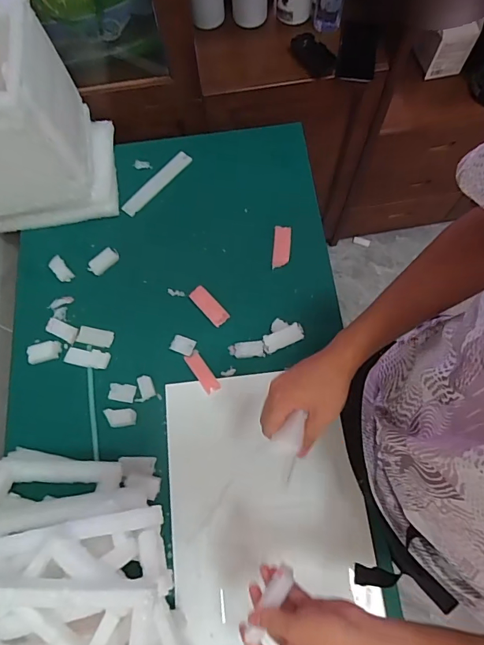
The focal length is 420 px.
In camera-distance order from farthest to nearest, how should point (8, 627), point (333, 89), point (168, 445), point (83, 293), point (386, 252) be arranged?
point (386, 252) > point (333, 89) > point (83, 293) > point (168, 445) > point (8, 627)

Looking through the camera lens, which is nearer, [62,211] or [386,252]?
[62,211]

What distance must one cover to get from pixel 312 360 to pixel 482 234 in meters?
0.219

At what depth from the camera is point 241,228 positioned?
0.831 m

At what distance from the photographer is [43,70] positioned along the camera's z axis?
62.8 cm

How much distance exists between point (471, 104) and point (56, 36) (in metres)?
0.951

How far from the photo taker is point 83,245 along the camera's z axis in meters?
0.799

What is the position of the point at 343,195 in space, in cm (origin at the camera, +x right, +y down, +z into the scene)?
(30.5, -38.6, 124.6)

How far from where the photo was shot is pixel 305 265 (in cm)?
79.1

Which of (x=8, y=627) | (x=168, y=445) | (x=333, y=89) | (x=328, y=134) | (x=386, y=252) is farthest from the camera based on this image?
(x=386, y=252)

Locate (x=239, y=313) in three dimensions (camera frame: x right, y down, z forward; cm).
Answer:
(-0.5, -2.0, 75.4)

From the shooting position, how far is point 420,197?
1.295 m

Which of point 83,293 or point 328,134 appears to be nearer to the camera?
point 83,293

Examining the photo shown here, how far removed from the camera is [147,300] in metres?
0.770

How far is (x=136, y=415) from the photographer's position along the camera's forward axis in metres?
0.705

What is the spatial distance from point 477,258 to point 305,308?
341mm

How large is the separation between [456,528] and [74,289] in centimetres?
68.4

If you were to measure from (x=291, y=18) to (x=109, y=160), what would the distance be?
1.588ft

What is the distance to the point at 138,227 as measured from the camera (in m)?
0.817

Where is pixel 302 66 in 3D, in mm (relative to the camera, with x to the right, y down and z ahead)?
(122, -523, 833)

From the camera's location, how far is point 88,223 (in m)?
0.813

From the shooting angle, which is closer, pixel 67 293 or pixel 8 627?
pixel 8 627

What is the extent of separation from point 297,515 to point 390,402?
0.294m
